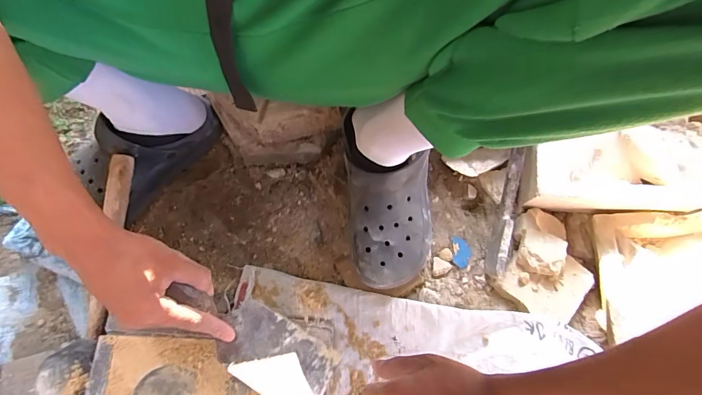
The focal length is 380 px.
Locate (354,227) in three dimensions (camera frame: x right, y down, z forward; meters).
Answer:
(0.004, 0.038, 0.492)

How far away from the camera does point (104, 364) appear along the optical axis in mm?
397

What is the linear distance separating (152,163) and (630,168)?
653mm

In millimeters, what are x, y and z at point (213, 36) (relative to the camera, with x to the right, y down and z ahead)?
(-123, -143, 343)

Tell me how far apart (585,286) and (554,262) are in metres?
0.064

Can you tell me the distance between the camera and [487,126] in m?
0.277

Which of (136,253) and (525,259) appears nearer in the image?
(136,253)

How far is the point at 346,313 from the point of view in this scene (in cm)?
51.7

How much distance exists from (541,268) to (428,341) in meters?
0.178

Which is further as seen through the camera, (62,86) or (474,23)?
(62,86)

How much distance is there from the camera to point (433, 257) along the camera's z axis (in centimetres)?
54.5

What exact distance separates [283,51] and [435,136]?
0.149m

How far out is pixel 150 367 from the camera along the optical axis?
15.64 inches

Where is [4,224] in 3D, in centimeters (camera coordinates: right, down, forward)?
(-48.6, 3.8, 54.0)

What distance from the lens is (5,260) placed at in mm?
527

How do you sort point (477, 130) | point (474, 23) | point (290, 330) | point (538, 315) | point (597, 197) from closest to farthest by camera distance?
1. point (474, 23)
2. point (477, 130)
3. point (290, 330)
4. point (538, 315)
5. point (597, 197)

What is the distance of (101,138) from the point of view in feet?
1.667

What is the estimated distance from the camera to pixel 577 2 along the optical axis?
0.152m

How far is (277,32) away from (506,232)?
1.190ft

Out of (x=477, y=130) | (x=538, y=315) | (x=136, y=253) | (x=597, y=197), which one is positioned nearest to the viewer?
(x=477, y=130)

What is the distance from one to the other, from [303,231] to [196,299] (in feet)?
0.696

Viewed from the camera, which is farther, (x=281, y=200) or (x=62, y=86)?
(x=281, y=200)

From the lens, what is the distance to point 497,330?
0.498 meters
